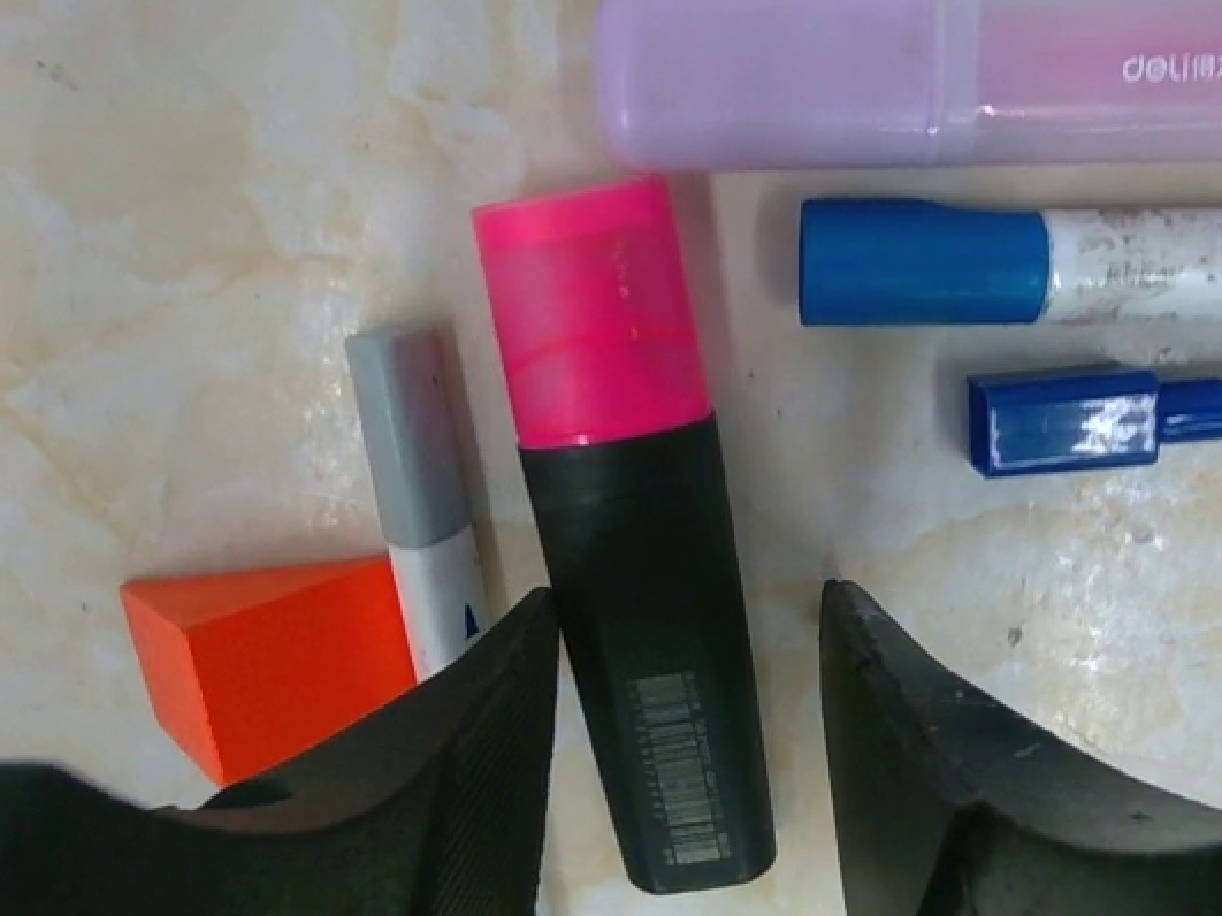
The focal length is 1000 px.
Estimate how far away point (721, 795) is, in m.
0.143
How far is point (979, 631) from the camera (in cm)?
15.2
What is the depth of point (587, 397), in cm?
12.6
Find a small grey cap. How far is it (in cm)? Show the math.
Position in the image: (396, 362)
Opposite edges: (392, 326), (424, 545)
Size in the image = sqrt((424 - 392)^2 + (545 - 326)^2) = 221 px
Real size ≈ 3.1 cm
Depth = focal length * real size / size in the image = 1000 * 3.1 / 221 = 14.0 cm
